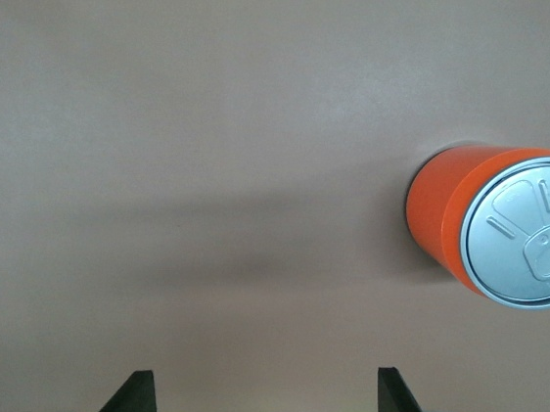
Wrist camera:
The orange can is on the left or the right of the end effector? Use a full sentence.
To grasp the orange can, the jaws have to slide right.
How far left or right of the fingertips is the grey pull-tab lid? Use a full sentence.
Measured sideways from the fingers, the position of the grey pull-tab lid is 26.3 centimeters right.
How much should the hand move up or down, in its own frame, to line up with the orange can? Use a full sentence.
In the gripper's own frame, the orange can's up/down displacement from the approach line is 5.5 centimeters up.
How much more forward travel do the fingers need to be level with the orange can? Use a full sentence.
Moving straight along its axis, the tool tip reaches the level of the orange can after 23.3 centimeters.
